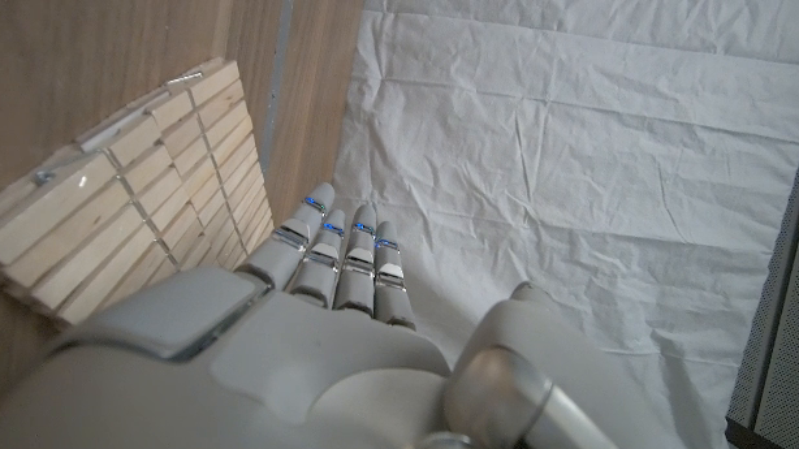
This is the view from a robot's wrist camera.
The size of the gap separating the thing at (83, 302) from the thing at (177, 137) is 3 cm.
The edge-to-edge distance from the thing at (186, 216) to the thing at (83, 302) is 1 cm.
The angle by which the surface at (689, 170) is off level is 89°.
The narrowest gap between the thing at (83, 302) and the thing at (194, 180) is 3 cm.
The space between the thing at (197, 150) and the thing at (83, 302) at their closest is 3 cm.
